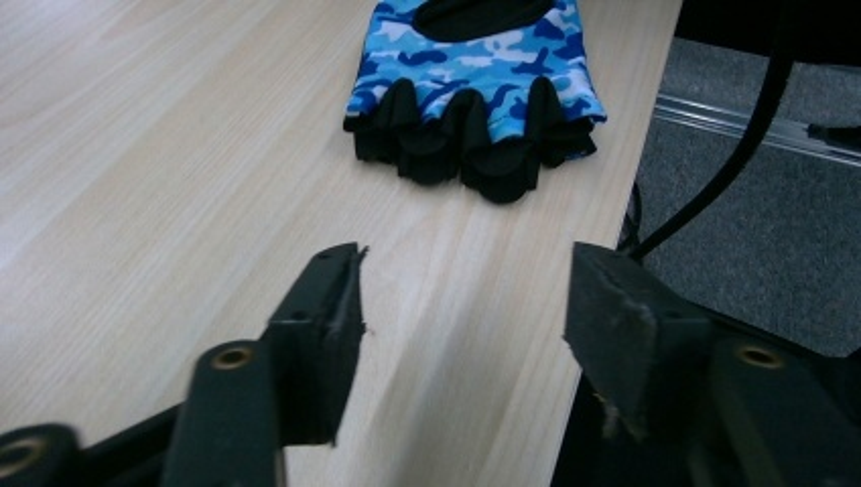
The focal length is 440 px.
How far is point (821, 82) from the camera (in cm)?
114.2
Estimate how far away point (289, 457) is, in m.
0.12
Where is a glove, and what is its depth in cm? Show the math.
Position in the image: (474, 104)
Opposite edges: (348, 101), (598, 101)
Size in the image = 598 - 348 = 250 px
Actual size ~ 8.9 cm
Depth = focal length * actual size / size in the image = 440 * 8.9 / 250 = 15.7 cm
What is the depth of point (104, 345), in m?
0.14
